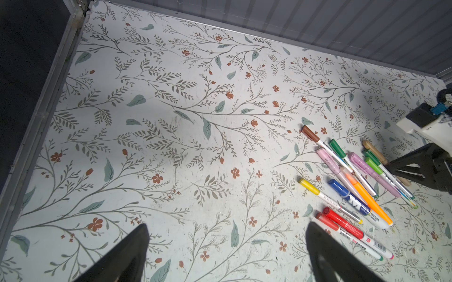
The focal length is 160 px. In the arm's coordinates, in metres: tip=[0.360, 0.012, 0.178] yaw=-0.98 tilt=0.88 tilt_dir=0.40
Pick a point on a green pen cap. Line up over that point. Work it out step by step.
Green pen cap: pixel (368, 153)
Going straight down, the gripper lands at: (200, 219)
Offset right in the picture ≈ 0.377 m
Offset up in the picture ≈ 0.124 m
Picture right, in the arm's axes = (cos(yaw), sin(yaw)) = (cos(-0.98), sin(-0.98)) = (0.557, -0.830)
Picture up, in the arm's axes = (-sin(yaw), cos(yaw)) = (0.830, 0.557)
Move = offset right × picture right + offset up × picture up = 0.377 × (0.557, -0.830) + 0.124 × (0.830, 0.557) = (0.313, -0.244) m
Target = tip + move = (0.360, 0.012) + (0.313, -0.244) = (0.673, -0.232) m
Length of the move = √(0.313² + (-0.244)²) = 0.397 m
Lined up before the move (within 0.02 m)? 0.397 ≥ 0.02, so no
